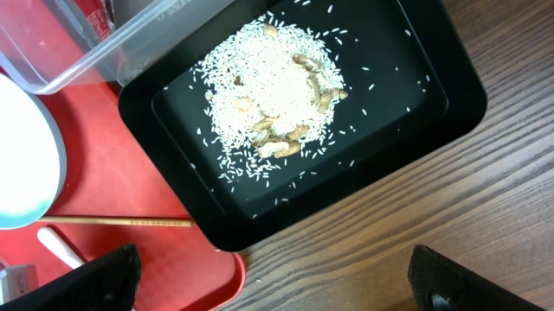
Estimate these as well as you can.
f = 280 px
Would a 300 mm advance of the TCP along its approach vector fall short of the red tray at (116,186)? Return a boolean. False
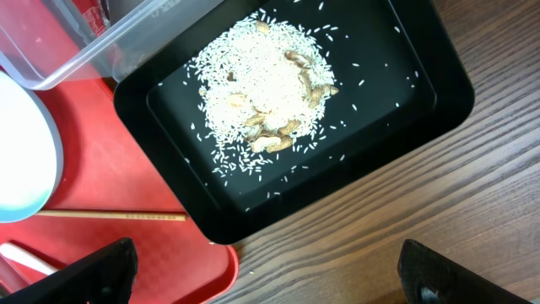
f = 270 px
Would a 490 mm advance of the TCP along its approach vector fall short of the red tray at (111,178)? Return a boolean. False
